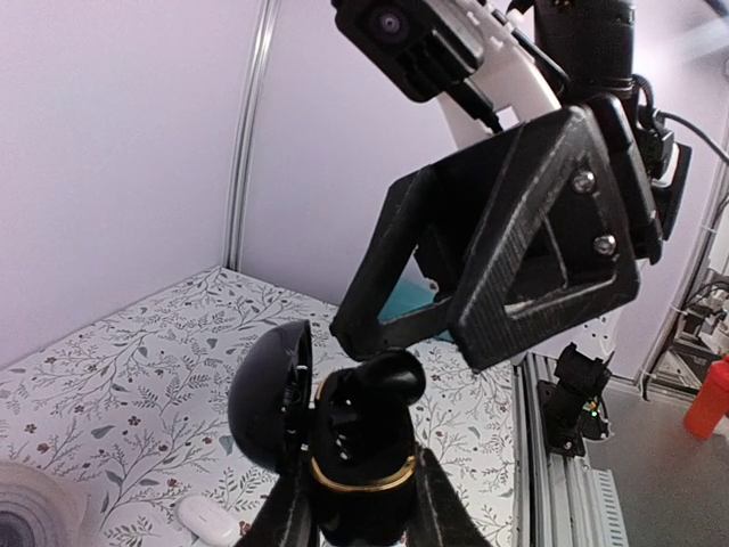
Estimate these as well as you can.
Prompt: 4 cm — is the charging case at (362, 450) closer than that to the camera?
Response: No.

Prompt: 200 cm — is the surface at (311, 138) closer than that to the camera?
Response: Yes.

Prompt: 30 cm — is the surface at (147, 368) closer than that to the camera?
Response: No.

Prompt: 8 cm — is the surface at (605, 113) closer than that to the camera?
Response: No.

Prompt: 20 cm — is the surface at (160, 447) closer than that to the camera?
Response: No.

